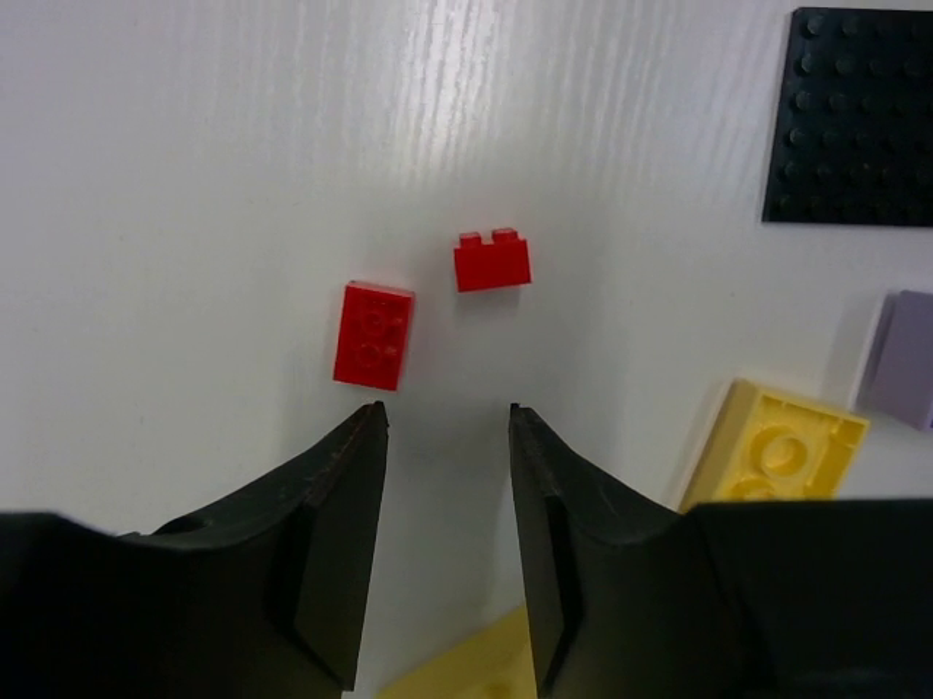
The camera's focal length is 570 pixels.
How wide does the red lego seen at column 376, row 312 measure? (in m) Tell me briefly.
Answer:
0.016 m or so.
how long is the thing, the red lego seen at column 376, row 312
(in m) Tell me briefly.
Answer:
Around 0.025 m long.
Based on this photo, what's the distance between the red lego seen at column 376, row 312 and the yellow brick seen at column 779, row 444? (in m) Tell me briefly.
Answer:
Looks like 0.107 m.
